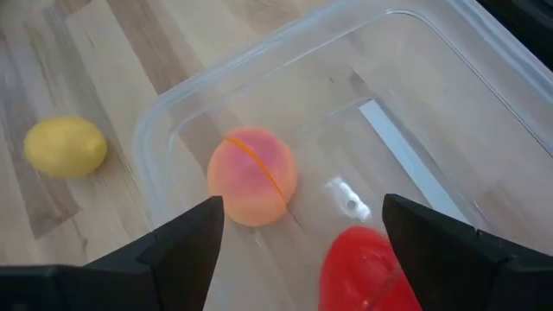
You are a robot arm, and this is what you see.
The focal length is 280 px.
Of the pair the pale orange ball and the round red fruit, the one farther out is the pale orange ball.
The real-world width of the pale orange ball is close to 0.048 m.
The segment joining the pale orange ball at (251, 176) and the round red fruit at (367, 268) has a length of 0.068 m.
